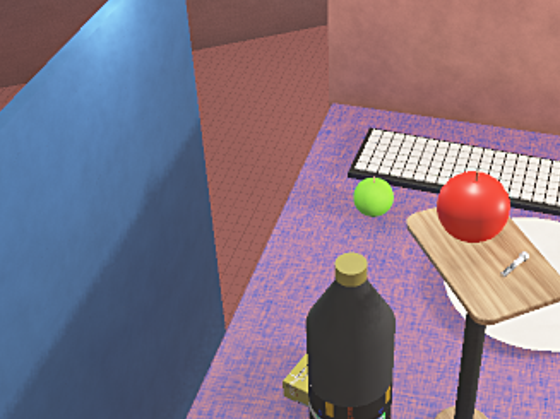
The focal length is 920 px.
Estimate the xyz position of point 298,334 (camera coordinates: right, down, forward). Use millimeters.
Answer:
(27, 163, 1212)

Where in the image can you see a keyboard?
(518, 173)

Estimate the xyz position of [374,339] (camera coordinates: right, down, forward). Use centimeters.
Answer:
(9.0, 12.4, 87.5)

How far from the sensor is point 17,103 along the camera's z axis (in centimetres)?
118.3

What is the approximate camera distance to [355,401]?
3.007 ft

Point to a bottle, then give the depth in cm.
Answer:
[350, 380], 89.7 cm

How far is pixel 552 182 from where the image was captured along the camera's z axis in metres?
1.406

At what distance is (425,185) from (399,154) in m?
0.084

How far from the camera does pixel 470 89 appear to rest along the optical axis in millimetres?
1551

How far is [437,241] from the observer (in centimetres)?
90.3

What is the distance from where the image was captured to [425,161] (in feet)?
4.792

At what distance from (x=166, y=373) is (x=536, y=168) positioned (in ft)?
2.657

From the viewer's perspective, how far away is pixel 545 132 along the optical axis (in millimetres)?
1558

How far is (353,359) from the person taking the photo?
0.877 metres
